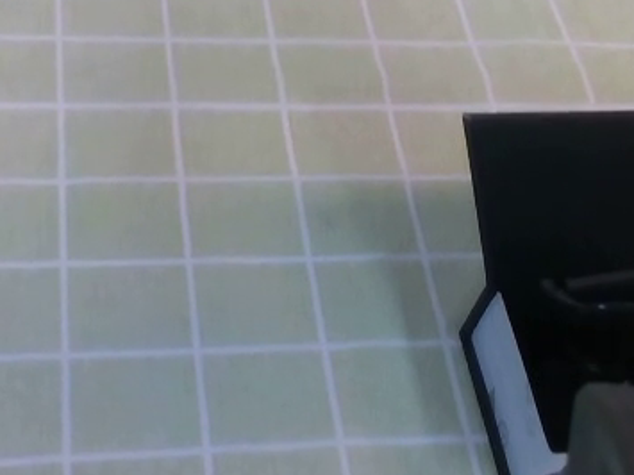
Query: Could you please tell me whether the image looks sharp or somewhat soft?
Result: Somewhat soft and blurry
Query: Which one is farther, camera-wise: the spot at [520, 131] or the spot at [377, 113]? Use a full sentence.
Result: Between the spot at [520, 131] and the spot at [377, 113], the more distant from the lens is the spot at [377, 113].
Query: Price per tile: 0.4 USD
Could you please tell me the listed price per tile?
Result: The listed price is 0.4 USD per tile.
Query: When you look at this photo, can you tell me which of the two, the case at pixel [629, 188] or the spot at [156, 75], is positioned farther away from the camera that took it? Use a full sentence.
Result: Comparing the spot at [156, 75] and the case at pixel [629, 188], the more distant object is the spot at [156, 75].
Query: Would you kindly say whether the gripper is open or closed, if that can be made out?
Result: It can't be clearly determined, as too little of the gripper is visible.
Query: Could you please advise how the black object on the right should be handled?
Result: Grasp it gently by its edges
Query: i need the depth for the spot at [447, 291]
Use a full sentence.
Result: The spot at [447, 291] appears at a camera distance of 0.429 meters.
